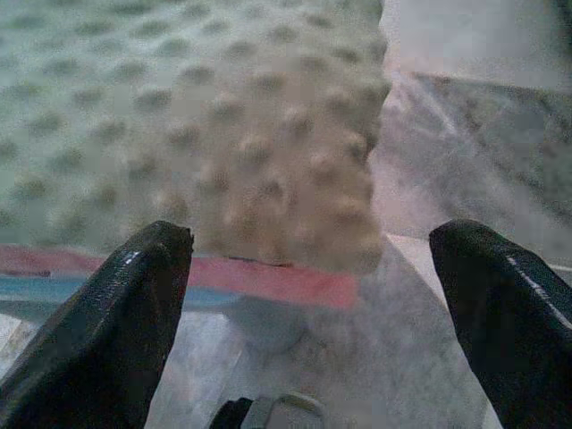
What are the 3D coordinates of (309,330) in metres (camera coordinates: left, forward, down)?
(-0.030, 0.508, 0.168)

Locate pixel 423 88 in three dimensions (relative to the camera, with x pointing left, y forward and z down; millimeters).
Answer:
(-249, 673, -224)

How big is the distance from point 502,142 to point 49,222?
0.671 meters

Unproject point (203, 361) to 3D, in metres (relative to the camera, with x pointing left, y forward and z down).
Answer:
(0.117, 0.500, 0.209)

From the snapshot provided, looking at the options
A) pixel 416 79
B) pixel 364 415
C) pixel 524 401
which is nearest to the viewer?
pixel 524 401

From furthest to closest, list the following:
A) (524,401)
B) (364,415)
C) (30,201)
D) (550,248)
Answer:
(550,248), (364,415), (30,201), (524,401)

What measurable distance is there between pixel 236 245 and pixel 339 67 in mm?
79

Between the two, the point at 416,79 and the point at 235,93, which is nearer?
the point at 235,93

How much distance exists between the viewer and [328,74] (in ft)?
0.454

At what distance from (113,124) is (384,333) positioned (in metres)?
0.469

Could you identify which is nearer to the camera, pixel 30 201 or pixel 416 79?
pixel 30 201

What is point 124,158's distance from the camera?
0.126m

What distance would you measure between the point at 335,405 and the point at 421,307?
0.581ft

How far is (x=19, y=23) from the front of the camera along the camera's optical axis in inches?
5.90

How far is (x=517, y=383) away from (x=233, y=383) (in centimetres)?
47.7

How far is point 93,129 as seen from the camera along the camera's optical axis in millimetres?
129

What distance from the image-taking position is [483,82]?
2.225 ft

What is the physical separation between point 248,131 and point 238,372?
441 millimetres

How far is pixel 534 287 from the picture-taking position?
6.4 centimetres

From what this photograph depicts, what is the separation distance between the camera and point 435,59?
706 millimetres

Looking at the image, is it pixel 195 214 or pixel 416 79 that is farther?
pixel 416 79

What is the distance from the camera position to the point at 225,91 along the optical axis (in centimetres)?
13.2

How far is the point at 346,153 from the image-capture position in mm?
133
